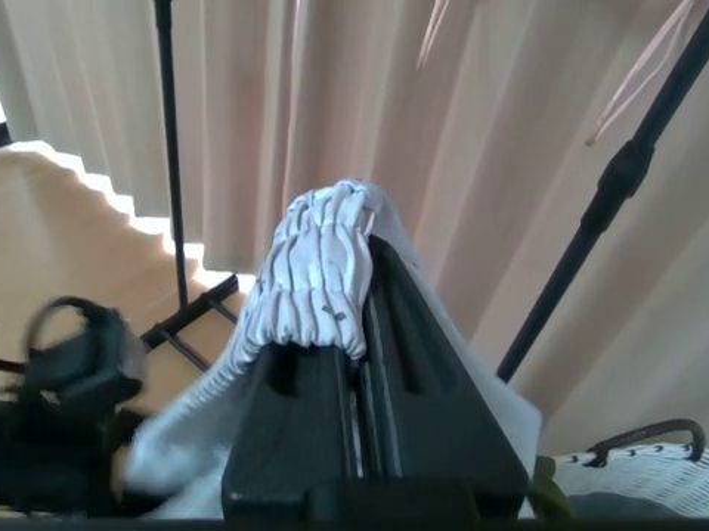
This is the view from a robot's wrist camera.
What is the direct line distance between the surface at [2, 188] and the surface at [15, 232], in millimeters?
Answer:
251 millimeters.
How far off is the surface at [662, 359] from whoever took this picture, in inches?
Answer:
32.6 inches.
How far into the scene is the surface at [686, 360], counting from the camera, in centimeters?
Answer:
80.8 centimeters.
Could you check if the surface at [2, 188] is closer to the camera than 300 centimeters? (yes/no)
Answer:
Yes.
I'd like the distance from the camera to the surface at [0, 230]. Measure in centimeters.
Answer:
133.9 centimeters.
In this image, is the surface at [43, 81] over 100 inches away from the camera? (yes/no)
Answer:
No.
